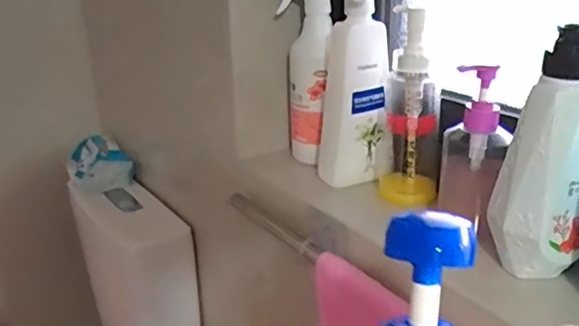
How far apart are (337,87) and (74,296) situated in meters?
1.264

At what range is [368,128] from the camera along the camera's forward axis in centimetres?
60.9

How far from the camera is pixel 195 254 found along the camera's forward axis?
911mm

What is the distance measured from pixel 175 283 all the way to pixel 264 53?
0.450m

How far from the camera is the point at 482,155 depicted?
509 millimetres

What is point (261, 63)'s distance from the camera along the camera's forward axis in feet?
2.270

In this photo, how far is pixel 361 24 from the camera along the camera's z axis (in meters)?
0.569

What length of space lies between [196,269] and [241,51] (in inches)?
16.11

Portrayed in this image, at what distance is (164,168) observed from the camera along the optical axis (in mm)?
1011

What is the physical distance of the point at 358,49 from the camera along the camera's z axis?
1.893ft

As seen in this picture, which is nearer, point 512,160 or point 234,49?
point 512,160

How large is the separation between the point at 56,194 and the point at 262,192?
3.237 feet

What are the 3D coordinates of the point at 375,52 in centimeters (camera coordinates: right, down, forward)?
(9.2, -11.8, 58.7)

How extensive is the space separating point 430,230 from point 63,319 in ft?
5.252

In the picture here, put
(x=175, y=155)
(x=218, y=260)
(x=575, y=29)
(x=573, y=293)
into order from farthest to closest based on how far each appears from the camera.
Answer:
(x=175, y=155), (x=218, y=260), (x=573, y=293), (x=575, y=29)

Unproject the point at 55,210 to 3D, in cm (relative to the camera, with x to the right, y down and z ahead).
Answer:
(-63.1, 12.7, 151.7)

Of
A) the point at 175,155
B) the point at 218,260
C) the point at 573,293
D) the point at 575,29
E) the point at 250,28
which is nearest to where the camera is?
the point at 575,29

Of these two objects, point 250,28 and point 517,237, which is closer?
point 517,237

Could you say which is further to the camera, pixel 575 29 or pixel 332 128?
pixel 332 128

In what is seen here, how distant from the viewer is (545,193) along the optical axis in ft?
1.336

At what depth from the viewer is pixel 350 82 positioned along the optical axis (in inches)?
22.88

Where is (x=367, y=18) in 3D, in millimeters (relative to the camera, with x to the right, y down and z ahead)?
(81, -150, 571)

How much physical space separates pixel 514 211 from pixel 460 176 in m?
0.100
